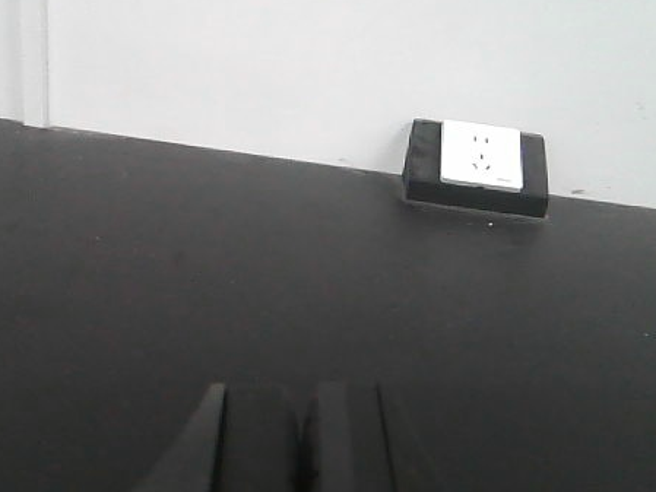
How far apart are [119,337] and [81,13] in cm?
48.0

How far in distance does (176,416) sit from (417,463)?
315mm

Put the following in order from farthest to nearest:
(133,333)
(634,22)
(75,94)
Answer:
(75,94), (634,22), (133,333)

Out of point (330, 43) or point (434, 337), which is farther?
point (330, 43)

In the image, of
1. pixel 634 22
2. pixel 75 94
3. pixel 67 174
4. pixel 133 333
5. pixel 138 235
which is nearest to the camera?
pixel 133 333

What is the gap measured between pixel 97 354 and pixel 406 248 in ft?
1.02

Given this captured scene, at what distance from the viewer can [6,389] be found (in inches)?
15.44

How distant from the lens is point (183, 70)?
813 mm

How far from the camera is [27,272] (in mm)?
516

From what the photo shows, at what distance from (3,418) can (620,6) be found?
2.317ft

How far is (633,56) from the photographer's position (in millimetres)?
792

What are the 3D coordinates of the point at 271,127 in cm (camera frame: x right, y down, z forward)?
(-6.6, -13.8, 83.7)

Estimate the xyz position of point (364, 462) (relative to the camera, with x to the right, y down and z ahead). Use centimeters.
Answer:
(0.5, 2.8, 9.5)

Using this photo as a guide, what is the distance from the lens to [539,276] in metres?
0.64

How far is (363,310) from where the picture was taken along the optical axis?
535 millimetres

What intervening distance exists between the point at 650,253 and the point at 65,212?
21.90 inches

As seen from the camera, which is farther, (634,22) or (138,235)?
(634,22)

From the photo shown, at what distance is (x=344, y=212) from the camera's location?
2.357 feet

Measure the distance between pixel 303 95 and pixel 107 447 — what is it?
0.54 meters

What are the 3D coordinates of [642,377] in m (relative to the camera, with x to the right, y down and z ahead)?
(0.214, 0.090, 0.503)

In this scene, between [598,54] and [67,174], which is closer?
[67,174]

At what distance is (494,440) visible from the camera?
415 millimetres

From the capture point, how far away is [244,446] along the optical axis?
0.325ft
